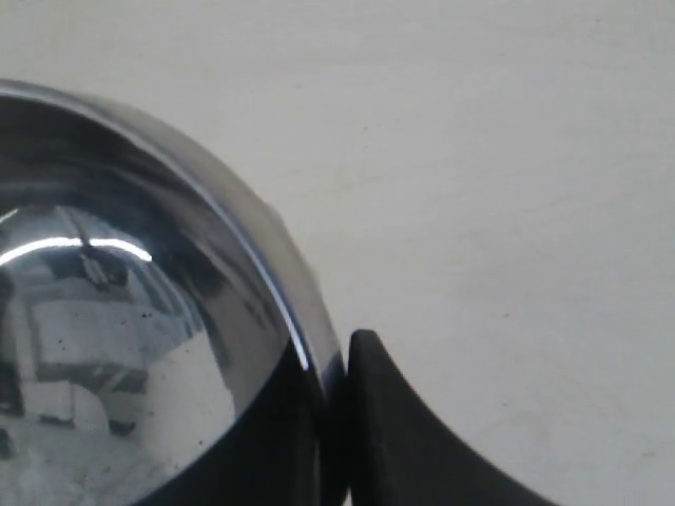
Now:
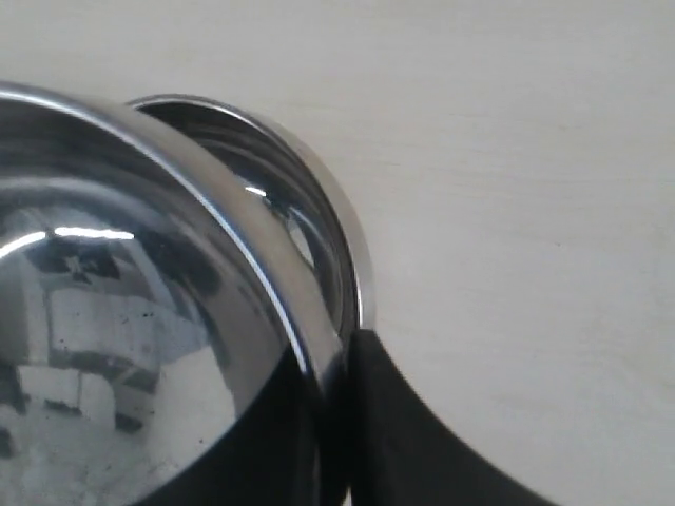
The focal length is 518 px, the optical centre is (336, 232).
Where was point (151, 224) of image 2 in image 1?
moved
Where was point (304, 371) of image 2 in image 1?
on the gripper
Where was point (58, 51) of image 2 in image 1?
out of view
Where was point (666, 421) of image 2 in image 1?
hidden
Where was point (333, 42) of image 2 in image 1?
out of view
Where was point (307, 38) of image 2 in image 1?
out of view
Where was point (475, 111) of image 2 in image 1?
hidden
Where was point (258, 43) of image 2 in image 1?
out of view
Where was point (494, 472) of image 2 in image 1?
on the gripper
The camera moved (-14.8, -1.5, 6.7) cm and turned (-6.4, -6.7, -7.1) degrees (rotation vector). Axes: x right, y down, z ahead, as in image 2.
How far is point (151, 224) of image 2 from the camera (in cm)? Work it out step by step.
In image 1: it moved, so can't triangulate
Depth by eye ≈ 13.4 cm
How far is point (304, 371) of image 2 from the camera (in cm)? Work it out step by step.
In image 1: it moves with the camera, so can't triangulate
Depth by eye ≈ 9.4 cm
